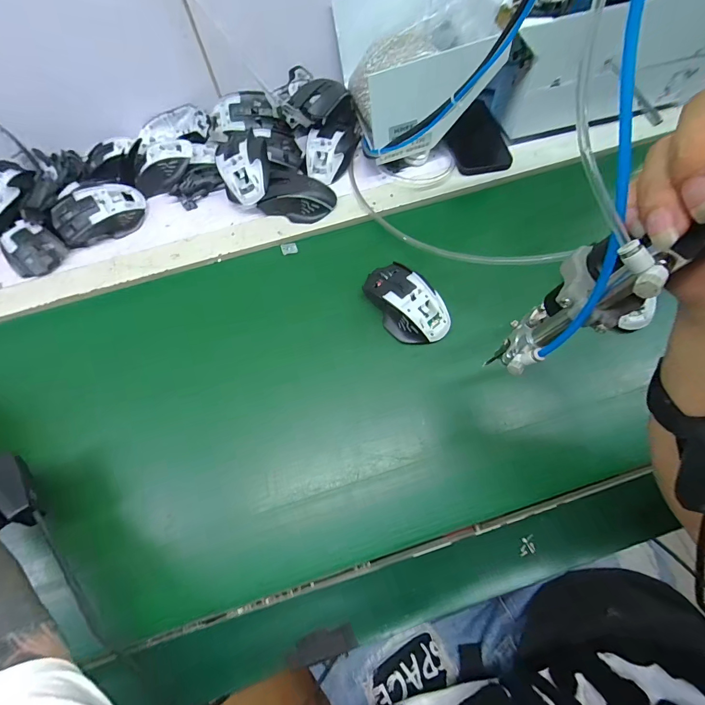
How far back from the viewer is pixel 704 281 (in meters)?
0.167

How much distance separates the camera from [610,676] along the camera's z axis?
0.927 feet

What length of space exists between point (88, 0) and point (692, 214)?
77.1 centimetres

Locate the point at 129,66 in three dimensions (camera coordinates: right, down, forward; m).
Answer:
(-0.363, -0.466, 0.562)

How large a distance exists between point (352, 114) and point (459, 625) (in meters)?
0.730

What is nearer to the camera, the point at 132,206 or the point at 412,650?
the point at 412,650

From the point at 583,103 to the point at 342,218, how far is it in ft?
1.144

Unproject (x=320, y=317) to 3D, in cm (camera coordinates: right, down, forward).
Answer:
(-6.8, -7.7, 74.9)

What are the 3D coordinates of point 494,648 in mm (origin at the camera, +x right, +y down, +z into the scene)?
(160, 334, 413)

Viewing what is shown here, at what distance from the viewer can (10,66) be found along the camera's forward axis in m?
0.509

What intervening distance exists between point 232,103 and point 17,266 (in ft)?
1.270

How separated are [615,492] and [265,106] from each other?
671mm

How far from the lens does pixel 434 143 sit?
506 millimetres

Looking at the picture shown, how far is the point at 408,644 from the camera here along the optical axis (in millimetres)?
420

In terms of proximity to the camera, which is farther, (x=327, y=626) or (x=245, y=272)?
(x=245, y=272)

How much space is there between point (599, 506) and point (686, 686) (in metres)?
0.124

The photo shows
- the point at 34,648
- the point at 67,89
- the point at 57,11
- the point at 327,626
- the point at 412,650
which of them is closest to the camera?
the point at 34,648

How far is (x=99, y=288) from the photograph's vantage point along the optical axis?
1.572 ft

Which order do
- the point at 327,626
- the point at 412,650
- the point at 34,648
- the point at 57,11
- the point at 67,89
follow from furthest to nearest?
the point at 67,89, the point at 57,11, the point at 412,650, the point at 327,626, the point at 34,648

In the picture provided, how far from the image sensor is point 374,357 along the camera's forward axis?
0.710 m

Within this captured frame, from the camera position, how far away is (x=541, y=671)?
31.6cm

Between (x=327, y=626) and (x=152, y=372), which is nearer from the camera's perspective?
(x=327, y=626)

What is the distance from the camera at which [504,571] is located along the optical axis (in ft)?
1.068
